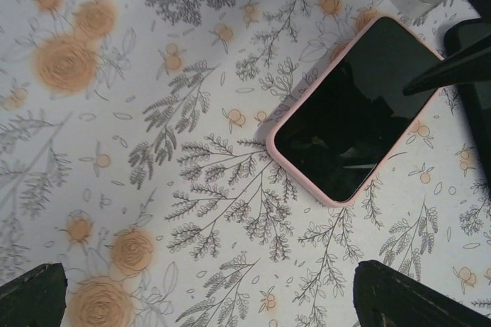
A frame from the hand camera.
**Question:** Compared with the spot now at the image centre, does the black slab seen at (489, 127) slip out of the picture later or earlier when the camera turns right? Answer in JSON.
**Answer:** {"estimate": "later"}

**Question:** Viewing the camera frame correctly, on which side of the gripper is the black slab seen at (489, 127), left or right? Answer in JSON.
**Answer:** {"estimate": "right"}

